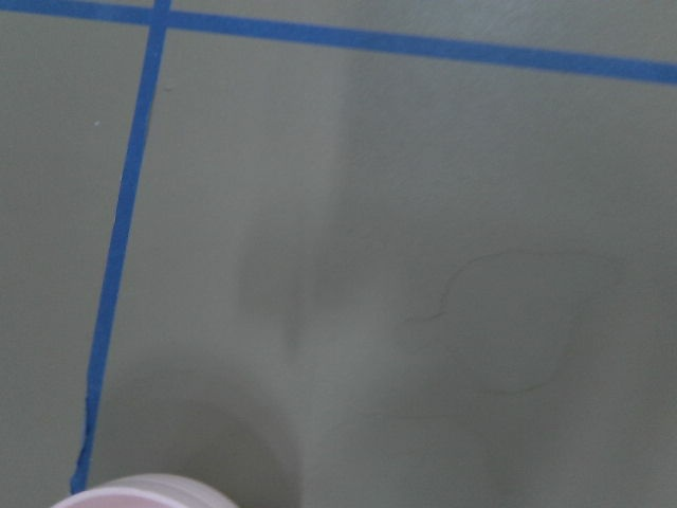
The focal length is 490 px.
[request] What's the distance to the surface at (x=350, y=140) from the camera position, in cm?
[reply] 22.4
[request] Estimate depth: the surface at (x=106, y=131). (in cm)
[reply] 24.1
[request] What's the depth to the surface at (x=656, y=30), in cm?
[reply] 20.7
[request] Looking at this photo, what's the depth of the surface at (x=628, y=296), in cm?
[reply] 21.0
